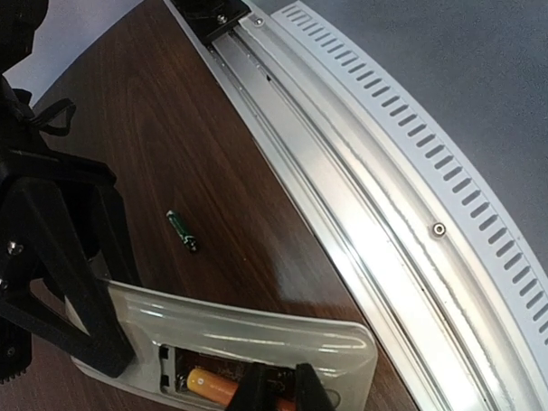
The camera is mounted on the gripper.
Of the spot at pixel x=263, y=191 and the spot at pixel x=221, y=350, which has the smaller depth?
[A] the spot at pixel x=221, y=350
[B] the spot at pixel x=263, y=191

[A]

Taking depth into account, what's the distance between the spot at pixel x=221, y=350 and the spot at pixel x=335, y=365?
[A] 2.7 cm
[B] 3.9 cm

[B]

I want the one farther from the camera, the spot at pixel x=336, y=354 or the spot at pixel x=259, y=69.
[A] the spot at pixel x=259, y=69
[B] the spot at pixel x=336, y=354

[A]

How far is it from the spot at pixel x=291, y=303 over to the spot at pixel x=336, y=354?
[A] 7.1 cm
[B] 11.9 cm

[B]

